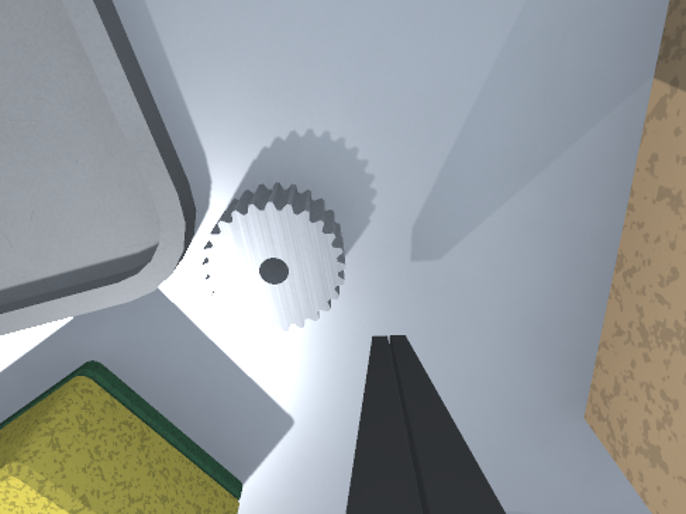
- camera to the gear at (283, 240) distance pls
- 10.5 cm.
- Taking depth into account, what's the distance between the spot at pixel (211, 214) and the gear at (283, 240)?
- 2.7 cm.
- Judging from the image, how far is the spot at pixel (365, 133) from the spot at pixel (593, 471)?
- 14.8 cm.
